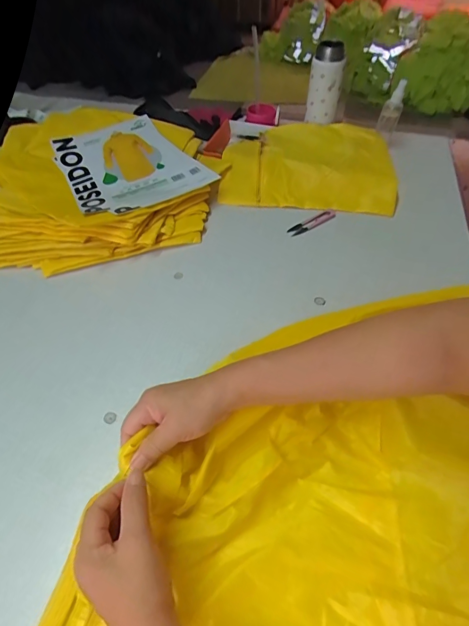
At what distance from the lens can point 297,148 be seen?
0.767m

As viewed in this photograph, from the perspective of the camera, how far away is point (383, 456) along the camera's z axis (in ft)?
1.302

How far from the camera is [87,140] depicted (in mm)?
774

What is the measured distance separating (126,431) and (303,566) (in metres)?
0.203

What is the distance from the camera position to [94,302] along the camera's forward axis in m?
0.553

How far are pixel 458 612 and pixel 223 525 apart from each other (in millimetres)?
206

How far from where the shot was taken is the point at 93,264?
60.2 cm

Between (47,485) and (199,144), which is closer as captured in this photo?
(47,485)

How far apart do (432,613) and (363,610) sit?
5.6 cm

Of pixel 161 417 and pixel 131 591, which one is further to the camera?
pixel 161 417

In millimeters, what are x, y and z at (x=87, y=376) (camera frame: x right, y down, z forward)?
(-189, 81, 481)

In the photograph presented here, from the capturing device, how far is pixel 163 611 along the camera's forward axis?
25.2 cm

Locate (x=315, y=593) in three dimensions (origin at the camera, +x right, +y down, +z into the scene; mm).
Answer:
(72, 249, 332)

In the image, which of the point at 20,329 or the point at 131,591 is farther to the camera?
the point at 20,329

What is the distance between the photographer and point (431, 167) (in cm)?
85.3

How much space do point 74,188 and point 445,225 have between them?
0.694 m

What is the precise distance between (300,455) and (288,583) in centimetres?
11.2

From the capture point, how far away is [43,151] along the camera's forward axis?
2.439 ft

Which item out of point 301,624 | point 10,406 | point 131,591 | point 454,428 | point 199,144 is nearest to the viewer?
point 131,591

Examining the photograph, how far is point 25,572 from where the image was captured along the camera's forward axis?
0.350 m

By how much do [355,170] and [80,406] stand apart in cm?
59.8

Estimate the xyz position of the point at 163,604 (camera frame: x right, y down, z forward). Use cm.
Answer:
(-4.8, 19.9, 25.5)

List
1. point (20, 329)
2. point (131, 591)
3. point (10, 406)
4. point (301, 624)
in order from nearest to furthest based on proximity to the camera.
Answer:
point (131, 591) → point (301, 624) → point (10, 406) → point (20, 329)
